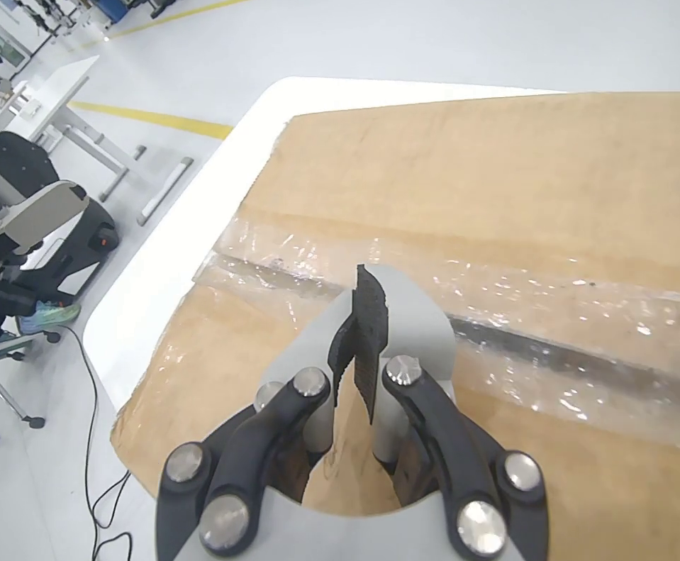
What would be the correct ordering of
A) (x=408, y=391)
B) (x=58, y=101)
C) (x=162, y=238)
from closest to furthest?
(x=408, y=391), (x=162, y=238), (x=58, y=101)

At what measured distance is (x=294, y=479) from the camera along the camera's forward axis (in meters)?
0.080

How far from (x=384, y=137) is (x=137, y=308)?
19.34 inches

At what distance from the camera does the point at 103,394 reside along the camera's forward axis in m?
1.467

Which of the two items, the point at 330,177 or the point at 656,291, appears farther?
the point at 330,177

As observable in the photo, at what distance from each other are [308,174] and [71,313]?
84.41 inches

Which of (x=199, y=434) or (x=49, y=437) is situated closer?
(x=199, y=434)

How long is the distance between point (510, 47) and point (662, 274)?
1593mm

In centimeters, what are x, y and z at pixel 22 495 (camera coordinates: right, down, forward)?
(-142.0, 95.3, 143.9)

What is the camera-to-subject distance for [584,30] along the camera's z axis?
1148mm

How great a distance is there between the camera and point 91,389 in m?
1.524

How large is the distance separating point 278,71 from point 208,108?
53.1 centimetres

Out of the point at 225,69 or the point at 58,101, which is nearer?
the point at 58,101

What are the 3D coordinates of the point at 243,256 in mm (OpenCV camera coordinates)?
(-57, -13, 202)

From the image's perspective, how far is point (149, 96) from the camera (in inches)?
113.40

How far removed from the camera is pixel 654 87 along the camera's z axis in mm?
935

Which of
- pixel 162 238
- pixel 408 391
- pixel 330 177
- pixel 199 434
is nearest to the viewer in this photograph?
pixel 408 391

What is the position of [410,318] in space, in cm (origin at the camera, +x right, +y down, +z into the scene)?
(1.9, 1.1, 9.5)

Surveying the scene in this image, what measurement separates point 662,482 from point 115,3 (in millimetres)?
7088

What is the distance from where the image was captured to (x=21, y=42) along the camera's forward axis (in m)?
5.204

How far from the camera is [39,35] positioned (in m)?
5.338

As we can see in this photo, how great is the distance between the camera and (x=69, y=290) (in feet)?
6.180

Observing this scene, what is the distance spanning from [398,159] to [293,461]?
14.9 cm
